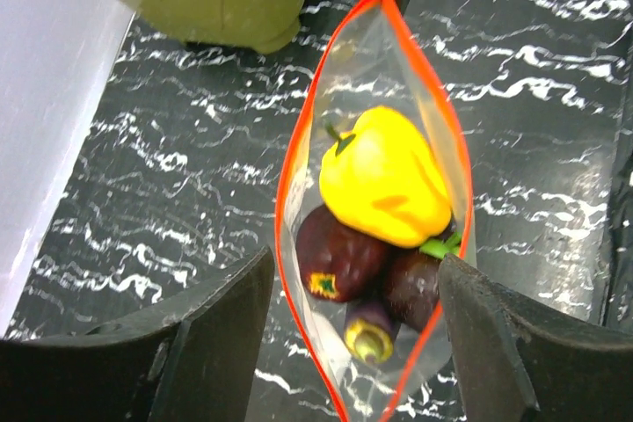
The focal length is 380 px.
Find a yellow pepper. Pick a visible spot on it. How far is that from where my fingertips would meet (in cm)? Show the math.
Where the fingertips would meet: pixel (353, 262), depth ≈ 14.9 cm
Yellow pepper: pixel (382, 186), depth ≈ 22.5 cm
Forward = object depth - fingertip depth = 22.5 - 14.9 = 7.6 cm
Right of the fingertips ≈ 1.6 cm
Down from the fingertips ≈ -3.5 cm
Distance = sqrt(forward^2 + right^2 + down^2) = sqrt(7.6^2 + 1.6^2 + (-3.5)^2) = 8.5 cm
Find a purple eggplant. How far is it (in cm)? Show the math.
Position in the image: (343, 257)
Edge pixels: (296, 237), (373, 283)
Size in the image = sqrt((373 - 296)^2 + (283 - 237)^2) = 90 px
Real size ≈ 6.1 cm
Depth = focal length * real size / size in the image = 380 * 6.1 / 90 = 25.8 cm
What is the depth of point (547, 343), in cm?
6.5
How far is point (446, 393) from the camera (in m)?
0.366
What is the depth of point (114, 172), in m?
0.543
